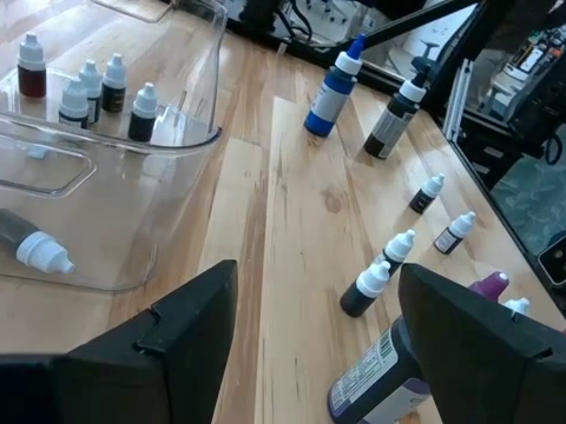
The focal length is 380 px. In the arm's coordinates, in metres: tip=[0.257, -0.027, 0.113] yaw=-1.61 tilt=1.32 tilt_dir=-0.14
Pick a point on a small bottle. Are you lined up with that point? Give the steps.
Small bottle: at (366, 289)
Spot straight below the gripper: below the picture
Error right in the picture ≈ 0.074 m
Error up in the picture ≈ 0.100 m
Picture right, in the arm's axes = (cos(yaw), sin(yaw)) = (cos(-1.61), sin(-1.61)) = (-0.039, -0.999)
Picture up, in the arm's axes = (-sin(yaw), cos(yaw)) = (0.999, -0.039)
Move = error right * picture right + error up * picture up = 0.074 * (-0.039, -0.999) + 0.100 * (0.999, -0.039) = (0.097, -0.078) m
Goal = tip + move = (0.257, -0.027) + (0.097, -0.078) = (0.354, -0.105) m
Distance to move = sqrt(0.097^2 + (-0.078)^2) = 0.124 m
Lined up (within 0.02 m)? 0.124 >= 0.02, so no
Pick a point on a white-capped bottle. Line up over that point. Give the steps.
White-capped bottle: at (91, 77)
Spot straight below the gripper: below the picture
Error right in the picture ≈ -0.151 m
Error up in the picture ≈ 0.213 m
Picture right, in the arm's axes = (cos(yaw), sin(yaw)) = (cos(-1.61), sin(-1.61)) = (-0.039, -0.999)
Picture up, in the arm's axes = (-sin(yaw), cos(yaw)) = (0.999, -0.039)
Move = error right * picture right + error up * picture up = -0.151 * (-0.039, -0.999) + 0.213 * (0.999, -0.039) = (0.219, 0.143) m
Goal = tip + move = (0.257, -0.027) + (0.219, 0.143) = (0.476, 0.116) m
Distance to move = sqrt(0.219^2 + 0.143^2) = 0.262 m
Lined up already (within 0.02 m)? 0.262 >= 0.02, so no
